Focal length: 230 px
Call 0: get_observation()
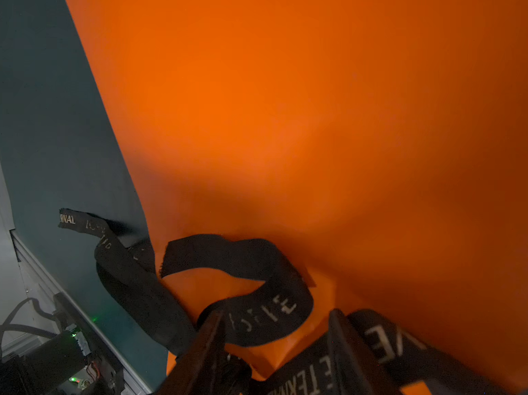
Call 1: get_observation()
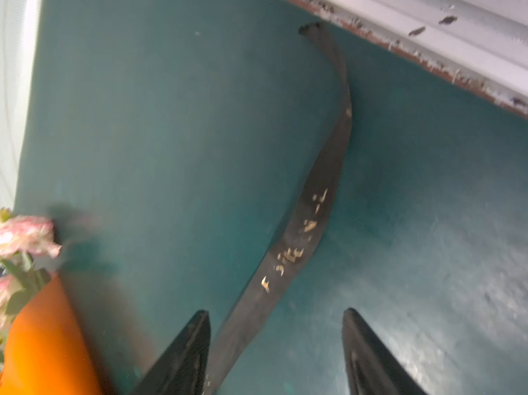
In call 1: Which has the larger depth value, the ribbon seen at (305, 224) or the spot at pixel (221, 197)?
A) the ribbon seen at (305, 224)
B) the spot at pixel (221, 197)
B

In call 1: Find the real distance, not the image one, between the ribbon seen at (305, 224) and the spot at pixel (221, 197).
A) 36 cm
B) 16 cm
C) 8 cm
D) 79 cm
C

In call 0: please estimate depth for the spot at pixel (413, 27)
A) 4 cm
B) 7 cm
B

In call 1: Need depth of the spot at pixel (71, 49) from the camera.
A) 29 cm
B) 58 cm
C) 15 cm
A

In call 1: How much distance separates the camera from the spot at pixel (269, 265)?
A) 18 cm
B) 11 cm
A

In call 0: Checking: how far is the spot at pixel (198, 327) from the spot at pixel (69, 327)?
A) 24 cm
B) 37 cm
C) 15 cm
B

